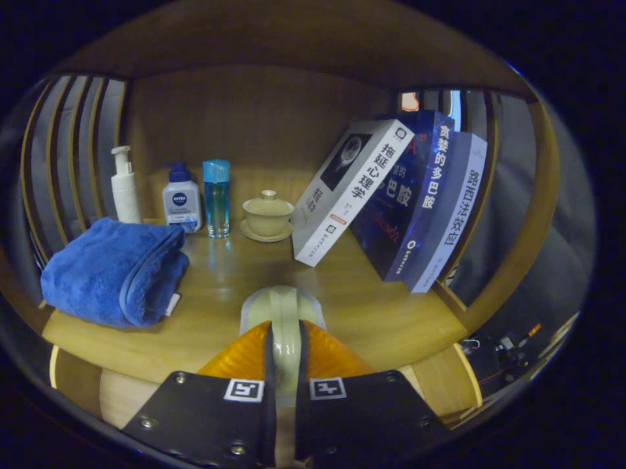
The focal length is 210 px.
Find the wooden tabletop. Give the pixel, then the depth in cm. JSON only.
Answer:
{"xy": [232, 280], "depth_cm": 24.4}

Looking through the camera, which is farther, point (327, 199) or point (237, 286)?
point (327, 199)

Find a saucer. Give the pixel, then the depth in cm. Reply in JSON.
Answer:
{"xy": [267, 239], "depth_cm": 32.5}

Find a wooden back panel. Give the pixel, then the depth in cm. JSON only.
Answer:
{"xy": [258, 124], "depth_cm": 32.3}

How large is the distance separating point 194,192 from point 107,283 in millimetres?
222

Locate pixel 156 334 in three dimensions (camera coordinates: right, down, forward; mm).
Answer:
(-150, 112, 143)

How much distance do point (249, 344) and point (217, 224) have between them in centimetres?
26.9

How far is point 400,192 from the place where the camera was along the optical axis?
263mm

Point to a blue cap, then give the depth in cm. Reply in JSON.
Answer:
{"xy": [177, 174], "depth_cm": 27.4}

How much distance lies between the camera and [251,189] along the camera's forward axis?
0.385m

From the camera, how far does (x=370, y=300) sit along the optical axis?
0.812 feet

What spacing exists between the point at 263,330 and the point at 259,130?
35.8 centimetres

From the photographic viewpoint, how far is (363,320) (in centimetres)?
21.5

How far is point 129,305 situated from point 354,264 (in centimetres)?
29.4

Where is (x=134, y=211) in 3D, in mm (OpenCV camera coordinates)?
(-290, -49, 259)

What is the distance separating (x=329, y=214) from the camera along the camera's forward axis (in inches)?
10.20

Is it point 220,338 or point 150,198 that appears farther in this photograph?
point 150,198

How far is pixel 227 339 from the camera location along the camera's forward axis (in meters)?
0.165

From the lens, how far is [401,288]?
275mm

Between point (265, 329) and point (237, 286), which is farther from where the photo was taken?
point (237, 286)

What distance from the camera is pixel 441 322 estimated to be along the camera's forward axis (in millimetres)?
218
